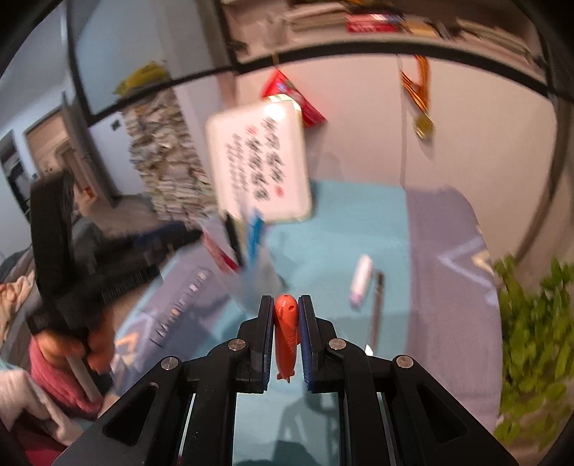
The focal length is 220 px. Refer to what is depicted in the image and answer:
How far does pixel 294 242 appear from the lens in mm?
386

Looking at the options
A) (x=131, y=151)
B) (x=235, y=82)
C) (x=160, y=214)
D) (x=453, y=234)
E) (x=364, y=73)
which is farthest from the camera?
(x=160, y=214)

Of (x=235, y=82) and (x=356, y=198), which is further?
(x=235, y=82)

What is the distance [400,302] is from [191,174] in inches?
45.83

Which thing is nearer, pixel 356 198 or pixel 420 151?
pixel 356 198

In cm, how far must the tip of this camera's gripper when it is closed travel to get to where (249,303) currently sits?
15.8

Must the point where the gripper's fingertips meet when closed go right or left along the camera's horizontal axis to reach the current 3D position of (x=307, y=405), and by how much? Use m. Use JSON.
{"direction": "right", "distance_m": 0.023}

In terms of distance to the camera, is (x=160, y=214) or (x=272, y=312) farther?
(x=160, y=214)

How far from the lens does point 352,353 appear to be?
2.89 inches

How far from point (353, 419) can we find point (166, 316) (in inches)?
13.98

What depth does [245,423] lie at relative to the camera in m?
0.19

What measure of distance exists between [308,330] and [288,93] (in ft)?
1.98

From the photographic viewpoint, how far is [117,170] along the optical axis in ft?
7.17

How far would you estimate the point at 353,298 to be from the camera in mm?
259

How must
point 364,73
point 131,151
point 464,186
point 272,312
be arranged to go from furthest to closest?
point 131,151
point 464,186
point 364,73
point 272,312

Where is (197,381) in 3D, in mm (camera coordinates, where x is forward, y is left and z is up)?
(64, 31, -49)

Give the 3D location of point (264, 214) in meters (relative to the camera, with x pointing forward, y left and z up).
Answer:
(0.435, 0.041, 0.060)

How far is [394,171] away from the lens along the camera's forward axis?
597 millimetres

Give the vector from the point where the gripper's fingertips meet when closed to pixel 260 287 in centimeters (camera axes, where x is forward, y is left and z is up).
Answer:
(13.5, 3.0, -1.5)

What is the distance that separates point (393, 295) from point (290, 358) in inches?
8.15

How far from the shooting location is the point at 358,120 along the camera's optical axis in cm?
53.9

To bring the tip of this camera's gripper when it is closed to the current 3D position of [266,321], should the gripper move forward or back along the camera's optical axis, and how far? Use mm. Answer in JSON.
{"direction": "back", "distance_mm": 34}

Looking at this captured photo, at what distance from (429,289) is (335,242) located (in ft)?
0.57

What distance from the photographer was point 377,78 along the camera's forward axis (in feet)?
1.39

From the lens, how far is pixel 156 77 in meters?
0.94

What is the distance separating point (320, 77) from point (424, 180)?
433mm

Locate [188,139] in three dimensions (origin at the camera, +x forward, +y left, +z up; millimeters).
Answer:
(902, 460, 506)
